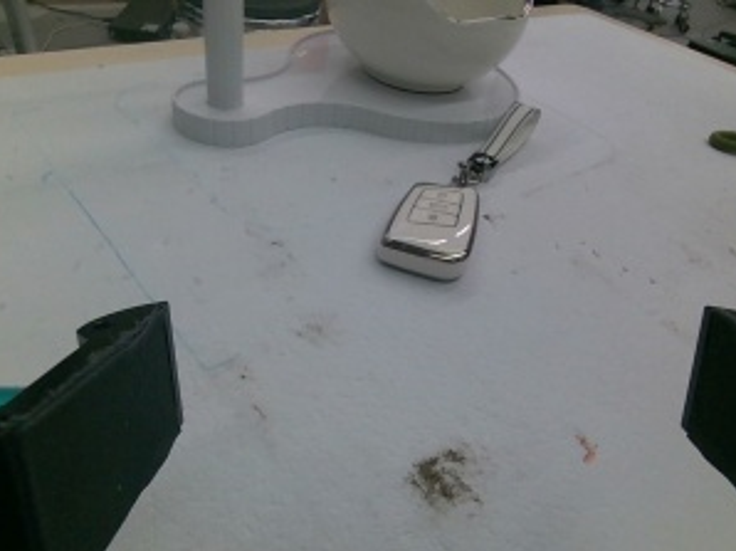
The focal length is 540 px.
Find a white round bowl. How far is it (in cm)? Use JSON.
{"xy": [426, 43], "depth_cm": 31.3}
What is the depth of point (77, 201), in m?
0.240
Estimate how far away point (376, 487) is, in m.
0.161
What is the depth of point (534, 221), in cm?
28.8
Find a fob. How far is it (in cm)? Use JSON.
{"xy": [430, 231], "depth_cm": 23.8}
